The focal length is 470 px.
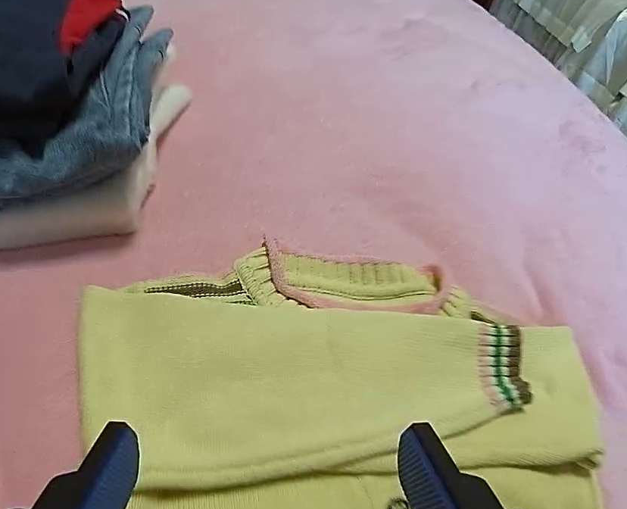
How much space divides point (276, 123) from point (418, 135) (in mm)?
160

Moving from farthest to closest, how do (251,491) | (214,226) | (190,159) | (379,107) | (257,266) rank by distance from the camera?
(379,107) → (190,159) → (214,226) → (257,266) → (251,491)

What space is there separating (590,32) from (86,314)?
65.44 inches

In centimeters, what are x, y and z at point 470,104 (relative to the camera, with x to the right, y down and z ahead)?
(22.2, -21.4, 60.7)

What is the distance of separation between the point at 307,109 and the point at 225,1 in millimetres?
409

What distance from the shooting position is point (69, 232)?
0.299 meters

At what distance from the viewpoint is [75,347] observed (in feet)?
0.817

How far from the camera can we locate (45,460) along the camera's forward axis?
0.198 meters

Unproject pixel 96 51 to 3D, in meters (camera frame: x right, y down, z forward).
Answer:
(-0.156, -0.158, 0.298)

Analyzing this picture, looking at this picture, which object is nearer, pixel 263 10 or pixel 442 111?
pixel 442 111

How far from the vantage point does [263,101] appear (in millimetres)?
491

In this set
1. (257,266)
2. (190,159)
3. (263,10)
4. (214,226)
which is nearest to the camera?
(257,266)

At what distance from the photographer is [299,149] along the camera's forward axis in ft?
1.434

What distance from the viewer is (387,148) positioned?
470 millimetres

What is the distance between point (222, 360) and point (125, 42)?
10.74 inches

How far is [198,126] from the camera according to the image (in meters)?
0.439

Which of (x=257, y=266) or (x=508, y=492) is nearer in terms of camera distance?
(x=508, y=492)

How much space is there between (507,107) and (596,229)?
25.4 centimetres

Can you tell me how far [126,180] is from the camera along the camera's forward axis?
30.7cm

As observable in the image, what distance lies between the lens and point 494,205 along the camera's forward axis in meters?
0.445

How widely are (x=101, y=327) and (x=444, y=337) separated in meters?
0.218

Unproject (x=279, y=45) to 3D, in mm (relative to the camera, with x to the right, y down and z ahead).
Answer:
(-41, -300, 615)

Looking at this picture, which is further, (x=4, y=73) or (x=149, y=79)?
(x=149, y=79)
